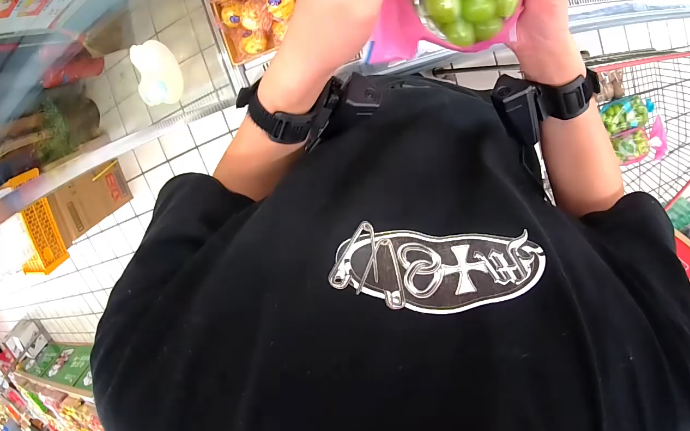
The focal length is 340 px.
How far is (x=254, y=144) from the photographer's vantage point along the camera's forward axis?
0.874 feet

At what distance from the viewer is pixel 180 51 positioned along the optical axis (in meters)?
1.302

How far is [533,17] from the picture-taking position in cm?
18.0

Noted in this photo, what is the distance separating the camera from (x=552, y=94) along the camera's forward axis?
23.5cm

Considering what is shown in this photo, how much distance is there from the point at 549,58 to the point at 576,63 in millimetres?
29

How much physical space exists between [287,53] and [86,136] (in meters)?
1.085

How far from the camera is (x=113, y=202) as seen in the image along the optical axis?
1.510m

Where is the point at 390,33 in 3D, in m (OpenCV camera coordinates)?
(0.030, -0.122, 0.200)

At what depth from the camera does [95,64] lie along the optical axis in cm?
128.1

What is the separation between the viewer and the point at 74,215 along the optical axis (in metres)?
1.237

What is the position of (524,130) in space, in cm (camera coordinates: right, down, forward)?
(15.9, -7.3, 26.0)

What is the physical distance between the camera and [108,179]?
1491mm

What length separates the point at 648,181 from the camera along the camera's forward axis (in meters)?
0.710

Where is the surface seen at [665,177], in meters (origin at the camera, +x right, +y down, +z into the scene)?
(0.989, -0.090, 0.672)
